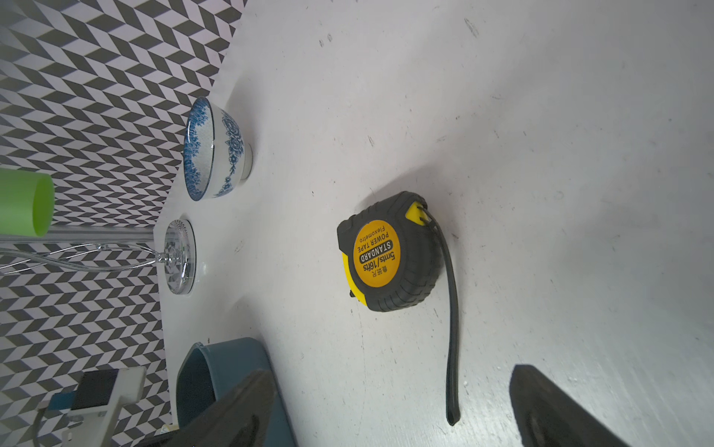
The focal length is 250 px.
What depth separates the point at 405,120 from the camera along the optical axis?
188mm

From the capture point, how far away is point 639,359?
0.112 meters

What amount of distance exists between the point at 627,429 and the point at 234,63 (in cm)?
53.5

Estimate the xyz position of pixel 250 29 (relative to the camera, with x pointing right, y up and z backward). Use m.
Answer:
(-0.174, 0.267, -0.350)

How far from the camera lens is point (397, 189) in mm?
191

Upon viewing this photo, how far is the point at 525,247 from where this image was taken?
0.139 metres

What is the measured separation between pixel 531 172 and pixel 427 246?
6.8cm

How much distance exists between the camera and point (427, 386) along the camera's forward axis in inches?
6.91

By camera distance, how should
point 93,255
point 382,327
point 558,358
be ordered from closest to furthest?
point 558,358, point 382,327, point 93,255

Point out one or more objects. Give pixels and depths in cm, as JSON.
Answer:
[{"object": "yellow-and-black tape measure", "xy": [386, 251], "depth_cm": 15.5}]

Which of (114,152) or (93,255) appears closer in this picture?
(114,152)

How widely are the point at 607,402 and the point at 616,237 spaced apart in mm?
73

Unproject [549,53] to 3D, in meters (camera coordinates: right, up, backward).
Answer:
(0.094, 0.090, -0.133)

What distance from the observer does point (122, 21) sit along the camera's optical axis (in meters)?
0.343

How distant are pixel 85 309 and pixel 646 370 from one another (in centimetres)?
93.0

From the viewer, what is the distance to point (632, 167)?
11.4 cm

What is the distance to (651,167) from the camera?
0.361ft

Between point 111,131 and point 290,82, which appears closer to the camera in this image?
point 290,82
